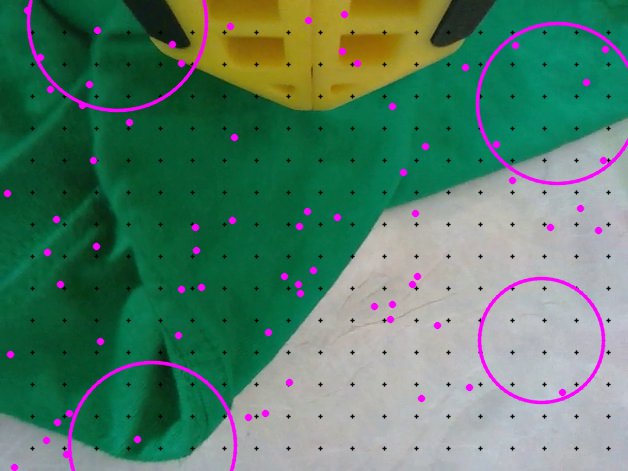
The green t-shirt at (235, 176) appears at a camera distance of 10 centimeters.
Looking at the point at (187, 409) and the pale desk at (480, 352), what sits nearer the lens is the point at (187, 409).
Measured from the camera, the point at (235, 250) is 10 centimeters away.
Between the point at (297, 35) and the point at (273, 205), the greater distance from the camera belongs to the point at (273, 205).
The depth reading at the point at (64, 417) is 8 centimeters.
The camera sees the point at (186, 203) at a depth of 10 centimeters.
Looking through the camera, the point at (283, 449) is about 11 centimeters away.
